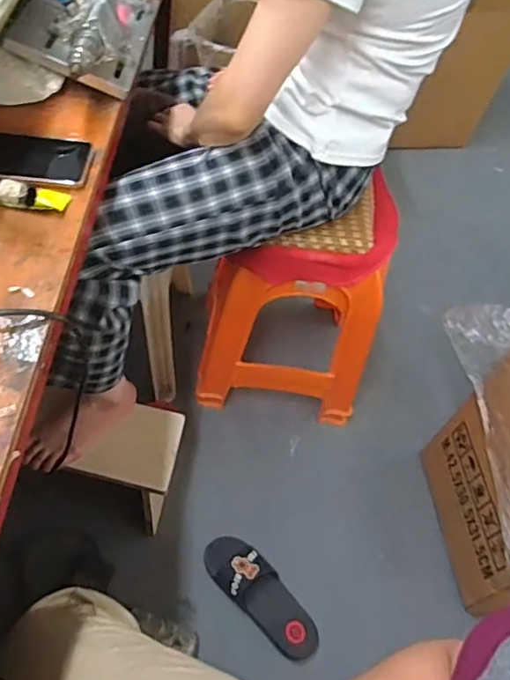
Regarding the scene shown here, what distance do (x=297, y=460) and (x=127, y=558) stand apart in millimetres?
403

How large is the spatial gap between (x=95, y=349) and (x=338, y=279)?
0.419 m

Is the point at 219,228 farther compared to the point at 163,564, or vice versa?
the point at 163,564

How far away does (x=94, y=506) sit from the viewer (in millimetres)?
1042

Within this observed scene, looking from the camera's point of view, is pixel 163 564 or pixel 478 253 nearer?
pixel 163 564

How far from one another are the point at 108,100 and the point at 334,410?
2.728 ft

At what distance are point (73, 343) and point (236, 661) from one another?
616 mm

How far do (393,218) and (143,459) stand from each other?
0.596 metres

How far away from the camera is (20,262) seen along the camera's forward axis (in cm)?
49.4

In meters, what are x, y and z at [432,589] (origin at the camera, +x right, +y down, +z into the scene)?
(0.307, 0.440, 1.098)

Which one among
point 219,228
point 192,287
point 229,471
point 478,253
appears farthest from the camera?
point 478,253

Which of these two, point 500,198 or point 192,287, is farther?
point 500,198

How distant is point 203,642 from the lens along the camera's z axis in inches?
38.57

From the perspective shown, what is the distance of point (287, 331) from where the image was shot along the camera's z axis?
1.382m

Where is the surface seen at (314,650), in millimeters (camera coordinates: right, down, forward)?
(92, 521, 1021)

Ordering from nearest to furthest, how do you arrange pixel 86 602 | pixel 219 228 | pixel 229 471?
pixel 86 602 → pixel 219 228 → pixel 229 471

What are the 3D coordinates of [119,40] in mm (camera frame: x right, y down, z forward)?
(-172, -381, 652)

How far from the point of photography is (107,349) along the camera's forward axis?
2.515ft

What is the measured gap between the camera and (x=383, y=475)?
1224 millimetres

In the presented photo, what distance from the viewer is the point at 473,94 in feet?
6.079

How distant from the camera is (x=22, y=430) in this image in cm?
42.0

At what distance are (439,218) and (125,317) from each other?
1.319m

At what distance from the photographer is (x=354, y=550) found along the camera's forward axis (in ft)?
3.741
